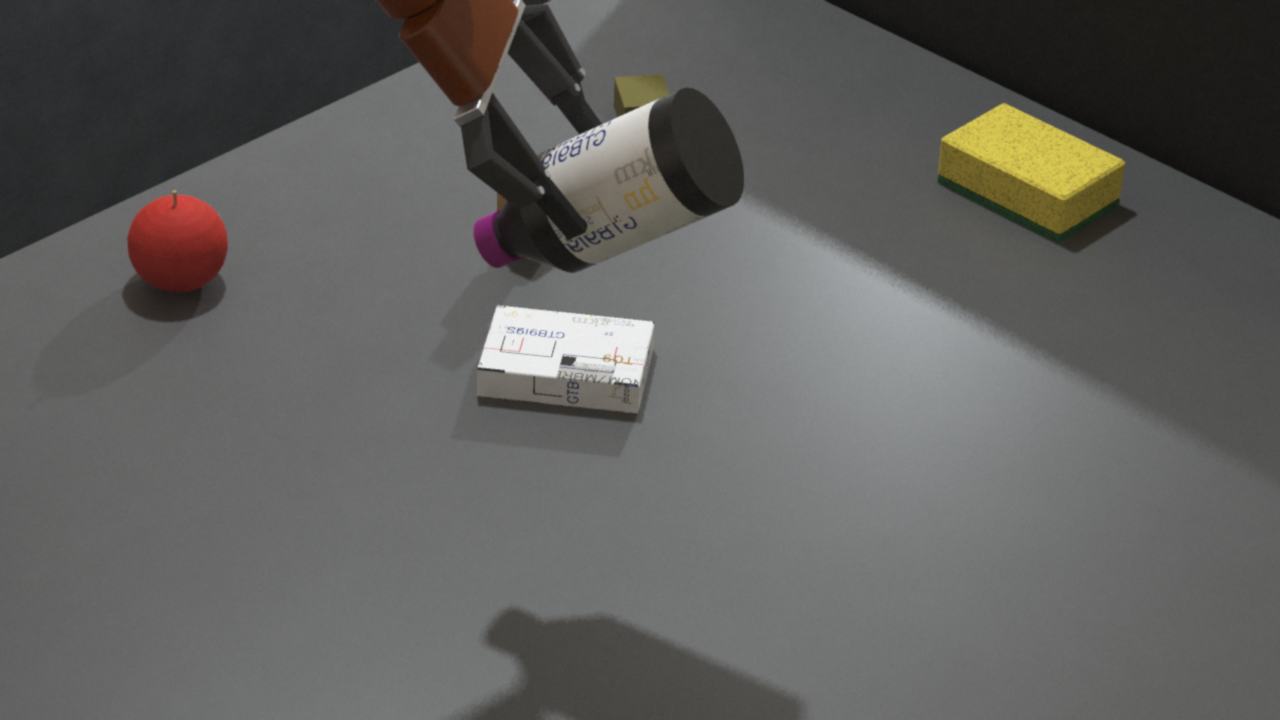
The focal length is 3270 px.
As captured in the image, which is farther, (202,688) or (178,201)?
(178,201)

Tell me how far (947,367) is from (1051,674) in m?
0.298

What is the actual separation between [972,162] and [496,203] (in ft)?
1.069

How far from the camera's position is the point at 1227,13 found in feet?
7.290

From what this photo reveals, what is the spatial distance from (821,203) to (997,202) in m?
0.120

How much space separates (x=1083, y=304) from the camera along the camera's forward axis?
7.056 feet

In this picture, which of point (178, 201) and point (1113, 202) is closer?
point (178, 201)

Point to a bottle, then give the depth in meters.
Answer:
(625, 185), 1.760 meters

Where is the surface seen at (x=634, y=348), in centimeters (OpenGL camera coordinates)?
(-0.3, 0.7, -205.6)

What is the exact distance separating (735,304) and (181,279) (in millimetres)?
359

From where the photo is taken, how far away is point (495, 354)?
2.046m

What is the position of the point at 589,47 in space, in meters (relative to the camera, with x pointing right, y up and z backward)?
(-0.037, 0.230, -2.404)

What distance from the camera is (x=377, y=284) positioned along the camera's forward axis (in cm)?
214.4

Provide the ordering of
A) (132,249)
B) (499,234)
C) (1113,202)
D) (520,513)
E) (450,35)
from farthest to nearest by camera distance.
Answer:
(1113,202) → (132,249) → (520,513) → (499,234) → (450,35)

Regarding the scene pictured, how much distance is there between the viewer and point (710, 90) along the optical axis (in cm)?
235.9

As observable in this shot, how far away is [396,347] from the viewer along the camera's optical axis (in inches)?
82.15

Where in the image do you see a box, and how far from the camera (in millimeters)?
(566, 359), 2044 millimeters

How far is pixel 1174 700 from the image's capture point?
6.011 ft

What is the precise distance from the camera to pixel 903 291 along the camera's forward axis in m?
2.157
